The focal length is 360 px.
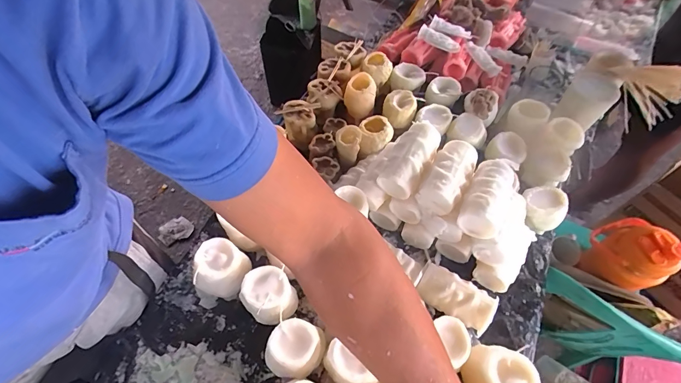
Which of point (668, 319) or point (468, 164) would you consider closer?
point (468, 164)

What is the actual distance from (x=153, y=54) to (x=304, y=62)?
1.28m

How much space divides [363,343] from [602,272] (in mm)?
756

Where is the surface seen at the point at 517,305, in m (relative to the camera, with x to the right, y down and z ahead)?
(0.292, 0.188, 0.598)

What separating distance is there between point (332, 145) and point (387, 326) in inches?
17.74

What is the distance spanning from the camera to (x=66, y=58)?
162 mm

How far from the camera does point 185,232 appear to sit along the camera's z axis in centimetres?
135.4

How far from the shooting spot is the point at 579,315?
778 millimetres

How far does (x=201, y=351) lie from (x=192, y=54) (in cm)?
48.4

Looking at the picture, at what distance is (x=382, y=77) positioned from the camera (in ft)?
2.50

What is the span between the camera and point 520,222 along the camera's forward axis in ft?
1.96

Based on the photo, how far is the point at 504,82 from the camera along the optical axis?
2.708 feet

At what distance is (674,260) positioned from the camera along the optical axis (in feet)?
2.36

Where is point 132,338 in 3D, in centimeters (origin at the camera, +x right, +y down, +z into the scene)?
(-31.7, 22.4, 55.2)

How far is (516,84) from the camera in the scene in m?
0.91

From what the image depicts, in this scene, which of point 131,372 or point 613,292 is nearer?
point 131,372

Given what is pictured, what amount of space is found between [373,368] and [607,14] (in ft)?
4.84

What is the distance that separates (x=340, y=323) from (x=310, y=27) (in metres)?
1.32

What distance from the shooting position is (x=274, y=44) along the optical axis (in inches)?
56.13

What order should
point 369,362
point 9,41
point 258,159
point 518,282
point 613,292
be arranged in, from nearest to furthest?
point 9,41 < point 258,159 < point 369,362 < point 518,282 < point 613,292

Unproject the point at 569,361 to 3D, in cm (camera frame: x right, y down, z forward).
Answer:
(55.6, 41.3, 87.7)

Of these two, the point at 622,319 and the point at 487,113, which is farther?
the point at 487,113

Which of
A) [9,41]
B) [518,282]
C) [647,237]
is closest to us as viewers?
[9,41]
